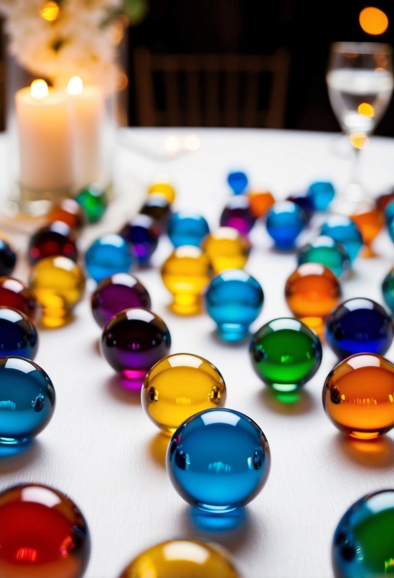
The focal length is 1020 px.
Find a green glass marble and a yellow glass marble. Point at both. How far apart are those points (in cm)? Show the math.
Green glass marble: at (285, 353), depth ≈ 42.3 cm
Yellow glass marble: at (181, 390), depth ≈ 38.9 cm
Difference in the image plane ≈ 4.4 cm
Depth difference = 42.3 - 38.9 = 3.4 cm
Total distance = √(difference in the image plane² + depth difference²) = √(4.4² + 3.4²) = 5.6 cm
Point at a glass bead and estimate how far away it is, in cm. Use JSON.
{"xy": [217, 460], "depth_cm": 35.0}
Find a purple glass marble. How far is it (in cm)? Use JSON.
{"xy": [118, 296], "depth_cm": 46.9}
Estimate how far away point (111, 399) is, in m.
0.424
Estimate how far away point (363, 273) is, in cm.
56.7
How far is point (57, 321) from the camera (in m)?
0.495
